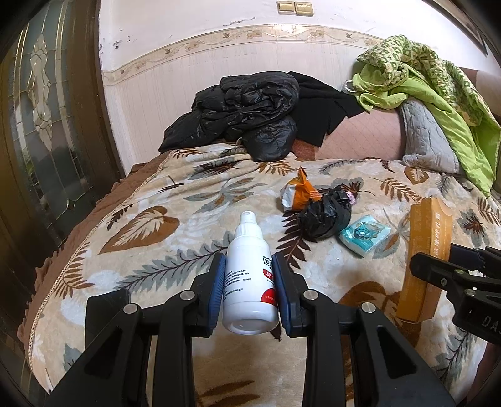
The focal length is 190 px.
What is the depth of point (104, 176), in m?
0.777
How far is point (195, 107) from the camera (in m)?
0.666
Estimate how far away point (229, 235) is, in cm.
27.1
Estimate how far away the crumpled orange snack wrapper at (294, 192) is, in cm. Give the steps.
Physical size ≈ 5.7 cm
Opposite edges: (281, 202), (310, 183)
Size in pixels = √((310 − 281)² + (202 − 183)²) = 35 px
Distance from the camera = focal length × physical size ÷ size in pixels = 190 × 5.7 ÷ 35 = 30.9 cm
